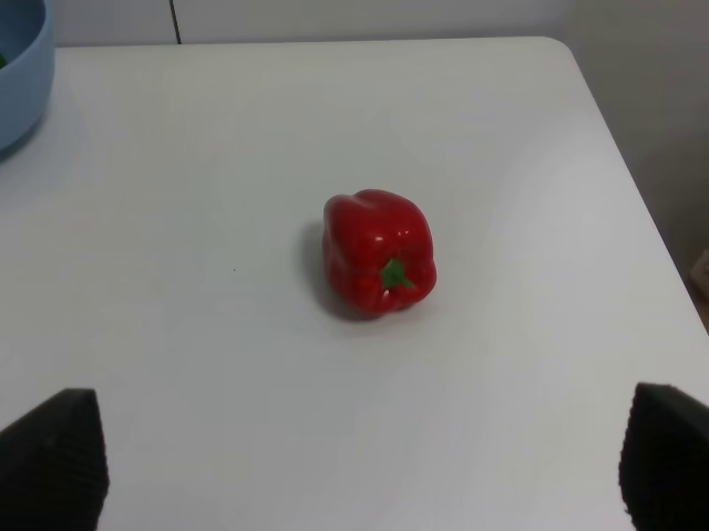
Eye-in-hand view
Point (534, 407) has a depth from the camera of 411 mm.
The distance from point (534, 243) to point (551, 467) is 173 mm.
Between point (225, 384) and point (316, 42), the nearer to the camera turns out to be point (225, 384).
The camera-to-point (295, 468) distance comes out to 383 mm.
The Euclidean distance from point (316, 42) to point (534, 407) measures 414 mm.
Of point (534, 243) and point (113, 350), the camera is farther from point (534, 243).
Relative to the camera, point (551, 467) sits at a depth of 386 mm.
